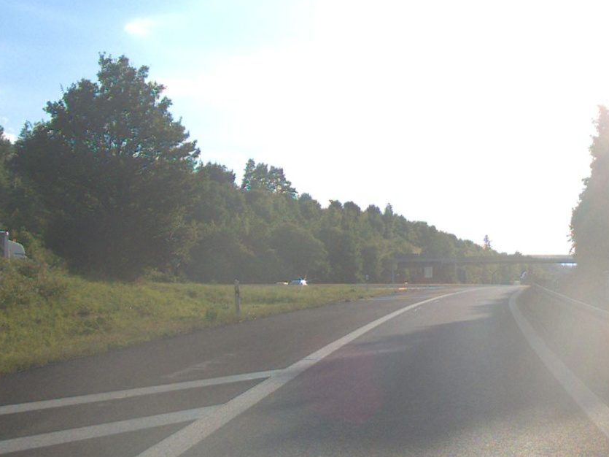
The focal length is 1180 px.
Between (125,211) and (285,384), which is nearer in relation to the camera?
(285,384)

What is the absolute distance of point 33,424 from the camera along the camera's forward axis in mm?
11215

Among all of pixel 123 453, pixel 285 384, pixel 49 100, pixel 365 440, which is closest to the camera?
pixel 123 453

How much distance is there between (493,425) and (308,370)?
584 cm

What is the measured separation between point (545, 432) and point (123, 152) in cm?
3585

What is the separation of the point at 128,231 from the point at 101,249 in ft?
4.51

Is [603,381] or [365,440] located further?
[603,381]

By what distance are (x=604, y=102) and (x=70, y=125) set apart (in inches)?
1155

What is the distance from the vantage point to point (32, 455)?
30.4ft

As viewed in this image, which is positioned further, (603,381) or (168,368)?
(168,368)

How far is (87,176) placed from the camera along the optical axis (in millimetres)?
41828

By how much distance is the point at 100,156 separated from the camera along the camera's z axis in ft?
136

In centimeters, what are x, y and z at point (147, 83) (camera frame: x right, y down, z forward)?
(-545, -484, 4267)

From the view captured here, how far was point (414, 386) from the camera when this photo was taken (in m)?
14.4

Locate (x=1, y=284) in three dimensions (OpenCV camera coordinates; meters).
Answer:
(-6.48, 1.16, 26.46)

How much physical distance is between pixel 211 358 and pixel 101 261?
25.0m

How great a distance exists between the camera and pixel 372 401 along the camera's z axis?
1280 centimetres

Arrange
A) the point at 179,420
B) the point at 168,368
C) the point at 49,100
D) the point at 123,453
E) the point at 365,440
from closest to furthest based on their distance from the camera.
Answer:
the point at 123,453, the point at 365,440, the point at 179,420, the point at 168,368, the point at 49,100

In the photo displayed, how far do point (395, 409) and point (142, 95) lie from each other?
105 feet

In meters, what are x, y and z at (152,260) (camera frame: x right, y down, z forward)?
(-5.26, 1.10, 42.43)

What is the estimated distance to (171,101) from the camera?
143ft

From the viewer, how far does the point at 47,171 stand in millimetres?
42326

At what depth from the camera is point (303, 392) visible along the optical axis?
13.9 meters
